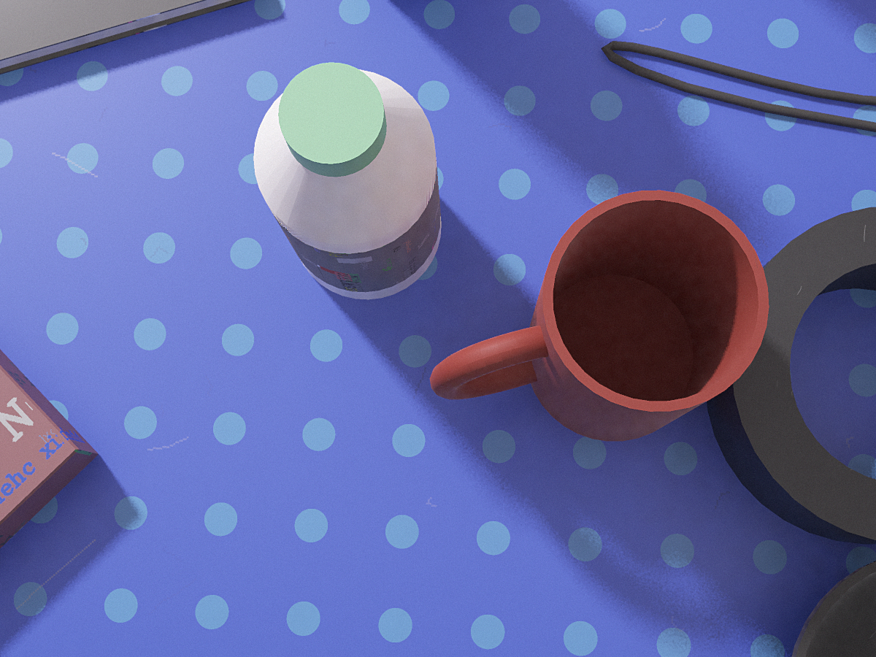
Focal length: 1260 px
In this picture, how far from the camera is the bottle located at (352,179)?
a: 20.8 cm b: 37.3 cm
b
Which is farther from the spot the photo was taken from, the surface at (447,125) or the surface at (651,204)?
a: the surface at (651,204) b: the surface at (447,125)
b
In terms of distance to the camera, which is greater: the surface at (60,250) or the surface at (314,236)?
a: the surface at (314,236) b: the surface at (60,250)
b
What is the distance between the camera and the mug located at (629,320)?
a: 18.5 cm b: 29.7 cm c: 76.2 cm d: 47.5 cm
d
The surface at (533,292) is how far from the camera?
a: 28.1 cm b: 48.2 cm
b
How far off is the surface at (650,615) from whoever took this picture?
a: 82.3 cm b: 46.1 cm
b
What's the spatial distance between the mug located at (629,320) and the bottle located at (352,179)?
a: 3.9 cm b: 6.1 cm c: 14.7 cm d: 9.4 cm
c
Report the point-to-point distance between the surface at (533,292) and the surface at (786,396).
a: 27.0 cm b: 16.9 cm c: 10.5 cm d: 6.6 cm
c
